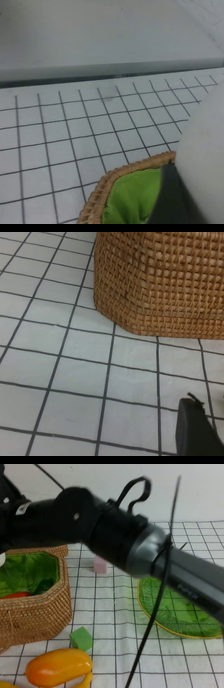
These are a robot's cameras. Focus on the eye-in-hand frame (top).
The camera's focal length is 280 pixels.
[INFO] the spot at pixel (124, 47) distance from lens: 0.648m.
[INFO] the spot at pixel (149, 194) z distance from camera: 0.296m.
[INFO] more remote of the spot at pixel (73, 159) and the spot at pixel (128, 78): The spot at pixel (128, 78).
[INFO] the spot at pixel (67, 13) depth: 0.764m.
[INFO] the spot at pixel (149, 194) to the spot at pixel (67, 13) straight line: 0.604m.
